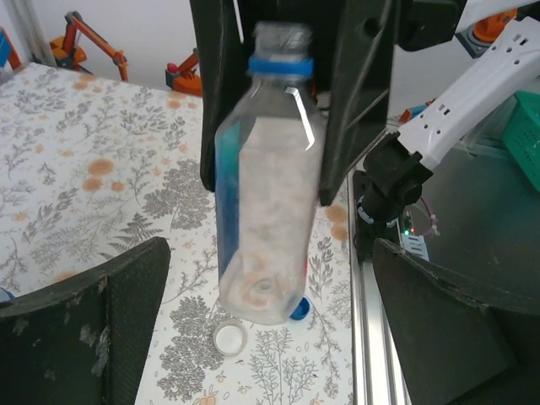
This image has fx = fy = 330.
Which statement about distance from the camera is true: the tall bottle seen at 271,138 is nearer or the white cap seen at 229,333 is nearer?
The tall bottle is nearer

Advising a photographer using on-camera flash on two matching objects: which risks being underexposed, the white cap seen at 229,333 or the tall bottle seen at 271,138?
The white cap

Cropping in from just one edge, from which edge, top or bottom, would the tall bottle seen at 271,138 survive longer than the white cap seen at 229,333?
Bottom

To spot the floral cloth seen at 99,152 near the beginning of an edge-to-edge sweep of the photo, should the sweep begin at the right or left edge?
Left

